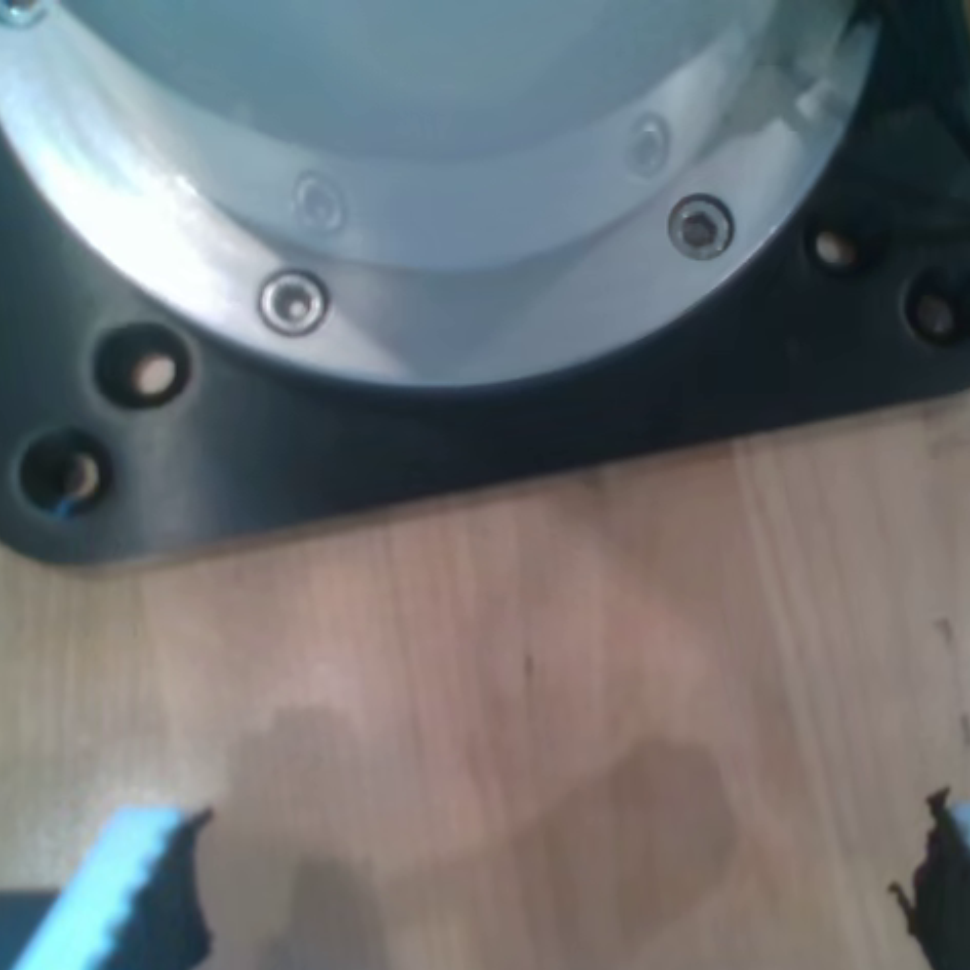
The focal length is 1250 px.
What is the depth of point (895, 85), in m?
0.161
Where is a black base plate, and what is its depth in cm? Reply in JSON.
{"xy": [464, 441], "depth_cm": 15.9}
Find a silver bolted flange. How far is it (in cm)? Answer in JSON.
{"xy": [441, 183], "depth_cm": 10.5}
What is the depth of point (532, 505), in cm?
17.5
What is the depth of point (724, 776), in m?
0.173
